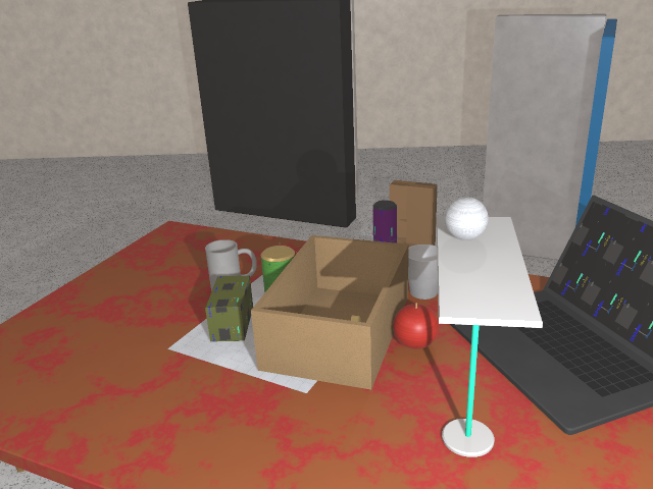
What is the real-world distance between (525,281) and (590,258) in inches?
20.32

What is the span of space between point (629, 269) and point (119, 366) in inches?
35.71

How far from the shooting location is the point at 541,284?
126.5 cm

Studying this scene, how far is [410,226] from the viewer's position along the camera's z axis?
268.6 cm

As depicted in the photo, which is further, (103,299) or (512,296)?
(103,299)

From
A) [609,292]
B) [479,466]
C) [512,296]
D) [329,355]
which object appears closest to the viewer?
[512,296]

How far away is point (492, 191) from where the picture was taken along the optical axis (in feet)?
8.969

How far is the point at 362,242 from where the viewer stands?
120.9 cm

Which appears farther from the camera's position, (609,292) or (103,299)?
(103,299)

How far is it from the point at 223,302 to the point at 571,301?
65.2 centimetres

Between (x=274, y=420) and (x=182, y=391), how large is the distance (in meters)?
0.176

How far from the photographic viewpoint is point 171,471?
0.848 m

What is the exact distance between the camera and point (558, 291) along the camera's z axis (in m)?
1.188

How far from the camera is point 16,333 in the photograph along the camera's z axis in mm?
1187

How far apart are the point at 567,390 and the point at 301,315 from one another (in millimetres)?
429

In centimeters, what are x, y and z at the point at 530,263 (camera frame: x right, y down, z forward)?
(90.8, 8.4, 273.0)

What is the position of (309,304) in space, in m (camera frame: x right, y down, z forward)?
(-0.034, 0.120, 1.230)

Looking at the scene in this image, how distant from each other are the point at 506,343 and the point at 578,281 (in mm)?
212

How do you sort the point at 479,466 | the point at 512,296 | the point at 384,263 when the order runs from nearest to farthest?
the point at 512,296 < the point at 479,466 < the point at 384,263

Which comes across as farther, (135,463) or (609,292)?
(609,292)

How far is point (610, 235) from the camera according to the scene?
111.5cm

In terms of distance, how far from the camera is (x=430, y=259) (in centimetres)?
125.7

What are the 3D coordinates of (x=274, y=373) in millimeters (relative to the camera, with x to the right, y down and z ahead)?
(-87, 218, 1036)
